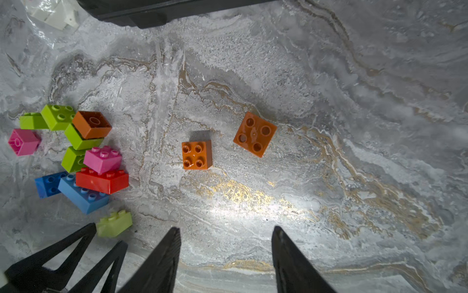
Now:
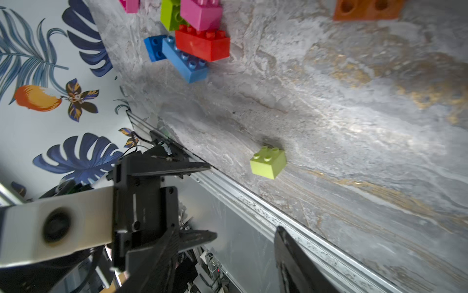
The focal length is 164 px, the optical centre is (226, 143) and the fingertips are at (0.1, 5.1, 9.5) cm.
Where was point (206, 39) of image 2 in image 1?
[105, 179]
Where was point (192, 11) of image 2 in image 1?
[94, 161]
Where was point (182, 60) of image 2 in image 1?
[81, 194]
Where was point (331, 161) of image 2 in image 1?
[214, 251]
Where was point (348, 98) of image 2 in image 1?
[208, 205]
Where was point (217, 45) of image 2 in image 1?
[116, 181]
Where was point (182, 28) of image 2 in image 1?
[84, 170]
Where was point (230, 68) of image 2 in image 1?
[130, 194]
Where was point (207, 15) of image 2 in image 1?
[107, 162]
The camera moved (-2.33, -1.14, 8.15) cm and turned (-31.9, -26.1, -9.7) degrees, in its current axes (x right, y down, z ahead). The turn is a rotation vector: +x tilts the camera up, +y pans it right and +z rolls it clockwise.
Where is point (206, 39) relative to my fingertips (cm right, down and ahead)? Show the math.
In image 1: (105, 179)
Lens distortion: small, but non-square pixels can throw off triangulation
Depth by eye ≈ 16.8 cm
Right of the camera ≈ -2.1 cm
Down from the camera ≈ -9.9 cm
From the fingertips = (right, down, depth) - fingertips = (-2.1, -9.9, 16.8) - (0.1, 5.1, 9.5) = (-2.2, -15.0, 7.3) cm
Between the fingers? no
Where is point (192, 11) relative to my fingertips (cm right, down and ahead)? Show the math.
In image 1: (94, 161)
Lens distortion: small, but non-square pixels can throw off triangulation
Depth by eye ≈ 16.4 cm
Right of the camera ≈ -3.4 cm
Down from the camera ≈ -12.3 cm
From the fingertips = (right, down, depth) - fingertips = (-3.4, -12.3, 16.4) - (0.1, 5.1, 9.5) = (-3.5, -17.4, 6.9) cm
Between the fingers? no
